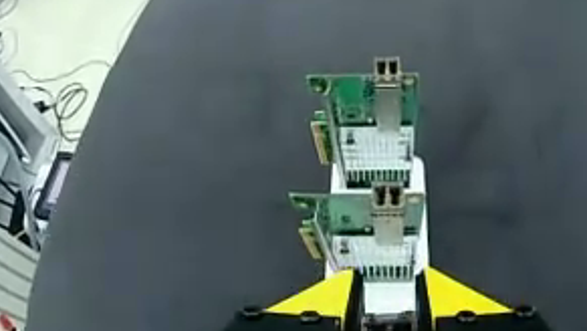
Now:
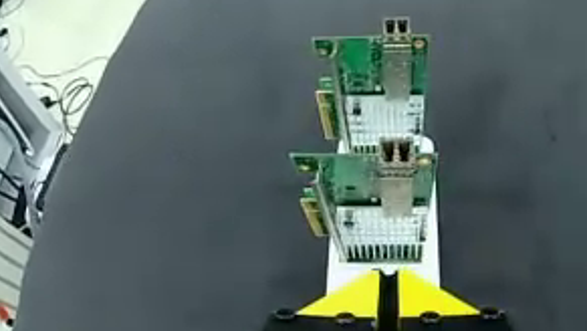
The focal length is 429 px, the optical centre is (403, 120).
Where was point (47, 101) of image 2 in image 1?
[41, 106]
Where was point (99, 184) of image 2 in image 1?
[101, 202]
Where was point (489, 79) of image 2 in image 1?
[478, 98]
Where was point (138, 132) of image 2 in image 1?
[137, 150]
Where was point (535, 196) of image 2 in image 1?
[522, 214]
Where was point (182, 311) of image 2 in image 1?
[187, 327]
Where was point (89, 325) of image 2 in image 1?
out of view
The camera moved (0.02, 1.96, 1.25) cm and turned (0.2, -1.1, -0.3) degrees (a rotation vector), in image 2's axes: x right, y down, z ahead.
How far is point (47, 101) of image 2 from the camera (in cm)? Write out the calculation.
Same point in image 1: (41, 106)
Lens distortion: too large to triangulate
Depth ≈ 140.4 cm
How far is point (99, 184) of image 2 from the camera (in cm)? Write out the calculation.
Same point in image 1: (101, 202)
Lens distortion: too large to triangulate
Depth ≈ 33.3 cm
